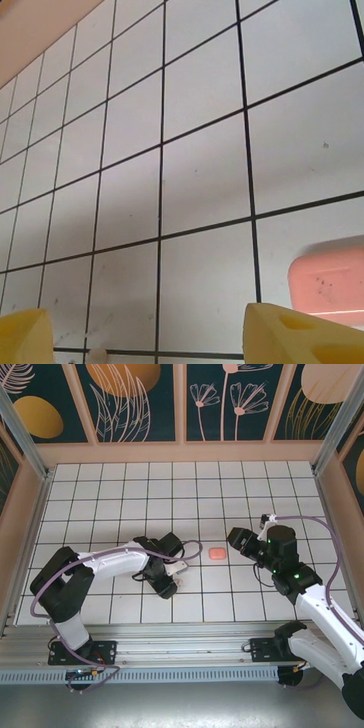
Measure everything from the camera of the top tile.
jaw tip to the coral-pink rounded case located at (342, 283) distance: 19cm
